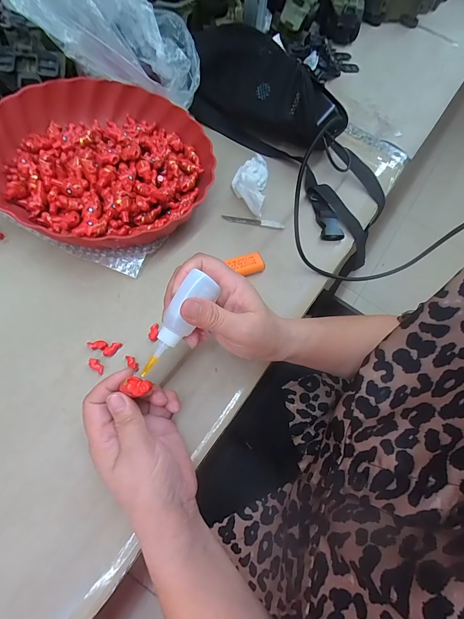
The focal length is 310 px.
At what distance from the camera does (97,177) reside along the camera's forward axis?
348 mm

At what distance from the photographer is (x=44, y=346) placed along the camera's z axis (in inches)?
12.33

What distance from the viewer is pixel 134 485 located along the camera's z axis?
0.693 ft

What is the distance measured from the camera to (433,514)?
0.523ft

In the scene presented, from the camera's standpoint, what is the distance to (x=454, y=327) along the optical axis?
21.9 centimetres

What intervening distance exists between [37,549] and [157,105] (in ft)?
1.633

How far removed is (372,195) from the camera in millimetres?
475

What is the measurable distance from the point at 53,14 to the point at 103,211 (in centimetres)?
23.4

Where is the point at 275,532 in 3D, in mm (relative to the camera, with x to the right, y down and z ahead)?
(52, 266, 344)

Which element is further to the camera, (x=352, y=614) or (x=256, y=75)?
(x=256, y=75)

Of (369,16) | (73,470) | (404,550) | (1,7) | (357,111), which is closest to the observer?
(404,550)

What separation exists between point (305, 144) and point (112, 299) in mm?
364

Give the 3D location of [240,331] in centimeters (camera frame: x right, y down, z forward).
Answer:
(0.8, 1.9, 24.2)

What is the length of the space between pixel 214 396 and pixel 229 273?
0.430 feet

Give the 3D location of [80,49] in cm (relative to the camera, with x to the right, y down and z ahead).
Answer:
(-17.5, -30.1, 40.1)

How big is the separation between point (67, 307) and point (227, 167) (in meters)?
0.297

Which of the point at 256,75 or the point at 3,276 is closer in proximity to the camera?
the point at 3,276

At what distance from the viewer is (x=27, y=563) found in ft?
0.745

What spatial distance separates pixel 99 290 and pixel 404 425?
318mm

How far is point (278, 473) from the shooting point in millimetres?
450

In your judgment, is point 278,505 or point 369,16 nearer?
point 278,505

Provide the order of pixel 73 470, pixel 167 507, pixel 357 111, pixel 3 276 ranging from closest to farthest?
pixel 167 507 → pixel 73 470 → pixel 3 276 → pixel 357 111

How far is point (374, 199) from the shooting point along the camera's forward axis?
0.475 meters
